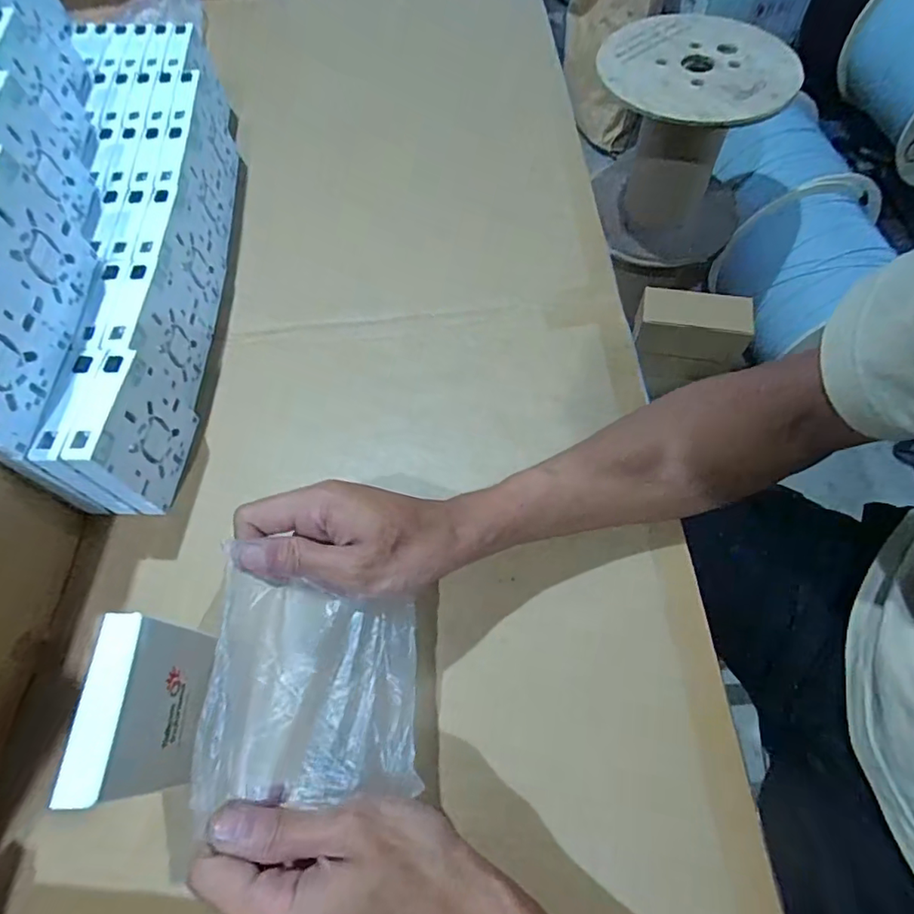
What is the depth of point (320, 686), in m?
0.269
